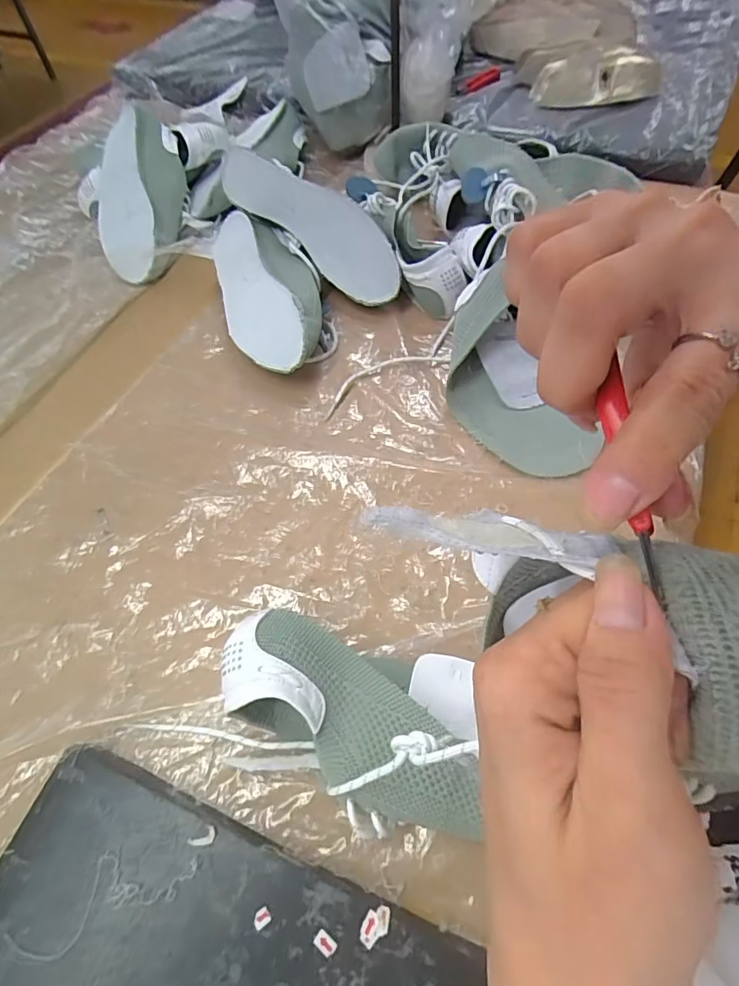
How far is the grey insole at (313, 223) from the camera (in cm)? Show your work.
Edge pixels: (225, 151), (399, 291)
Real size ≈ 24.5 cm
Apparent size = √((399 - 225)² + (291 - 151)²) = 223 px
Focal length ≈ 490 px
Depth = focal length × real size / apparent size = 490 × 24.5 / 223 = 53.8 cm
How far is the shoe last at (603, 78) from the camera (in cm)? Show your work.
Edge pixels: (531, 83), (661, 73)
Real size ≈ 19.0 cm
Apparent size = √((661 - 531)² + (83 - 73)²) = 130 px
Depth = focal length × real size / apparent size = 490 × 19.0 / 130 = 71.6 cm
